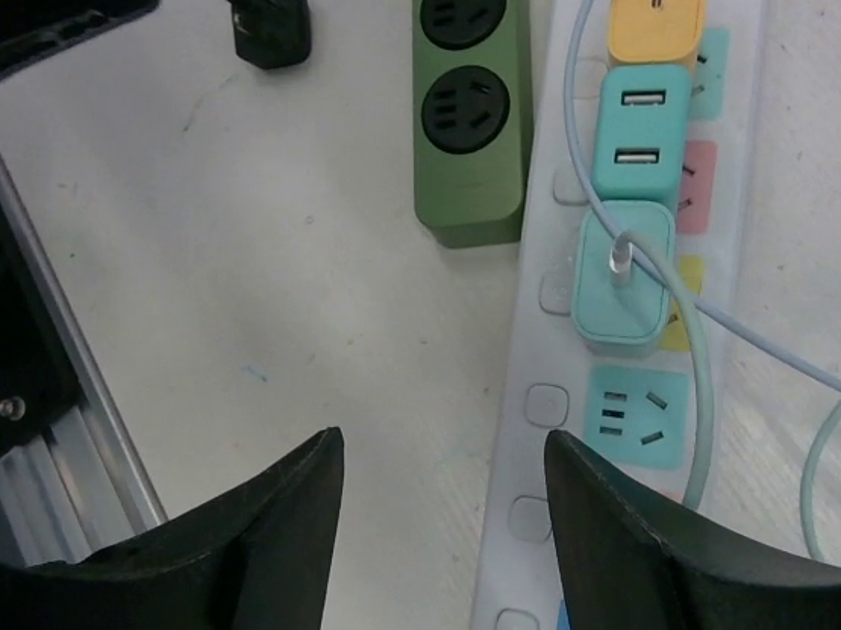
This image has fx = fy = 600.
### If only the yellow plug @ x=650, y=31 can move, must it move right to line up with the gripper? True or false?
False

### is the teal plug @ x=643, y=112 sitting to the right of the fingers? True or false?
True

